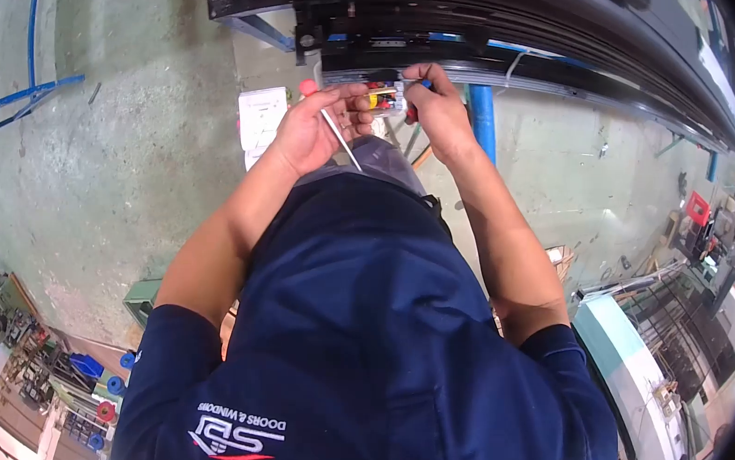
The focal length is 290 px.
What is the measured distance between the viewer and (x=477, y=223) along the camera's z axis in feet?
1.15

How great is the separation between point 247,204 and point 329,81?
0.25 meters

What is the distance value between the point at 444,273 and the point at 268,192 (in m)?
0.23

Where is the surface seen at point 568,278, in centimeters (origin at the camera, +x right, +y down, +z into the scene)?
(178.0, 43.6, 203.9)

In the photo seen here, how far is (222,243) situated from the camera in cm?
30.0

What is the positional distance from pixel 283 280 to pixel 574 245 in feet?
7.50

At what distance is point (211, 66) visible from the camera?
0.97 meters

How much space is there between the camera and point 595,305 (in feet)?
6.84

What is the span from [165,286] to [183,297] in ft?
0.10

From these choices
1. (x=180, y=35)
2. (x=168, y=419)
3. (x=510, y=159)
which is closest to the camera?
(x=168, y=419)

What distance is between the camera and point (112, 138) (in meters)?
1.01

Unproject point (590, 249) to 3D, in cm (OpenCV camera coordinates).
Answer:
(189.1, 17.7, 185.5)

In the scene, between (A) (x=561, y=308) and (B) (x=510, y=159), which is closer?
(A) (x=561, y=308)

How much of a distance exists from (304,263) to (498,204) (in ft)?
0.77

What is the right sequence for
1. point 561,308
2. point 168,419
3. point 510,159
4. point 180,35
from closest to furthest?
1. point 168,419
2. point 561,308
3. point 180,35
4. point 510,159

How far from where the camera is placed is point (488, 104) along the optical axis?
1.703 ft

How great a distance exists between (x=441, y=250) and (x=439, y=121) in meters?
0.14

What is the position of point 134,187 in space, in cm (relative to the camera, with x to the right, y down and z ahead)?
(-131.3, -23.5, 121.1)

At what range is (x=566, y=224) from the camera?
1.68 meters

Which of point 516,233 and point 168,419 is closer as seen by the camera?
point 168,419

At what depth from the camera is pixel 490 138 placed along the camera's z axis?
55.2cm

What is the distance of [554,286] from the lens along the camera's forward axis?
11.99 inches
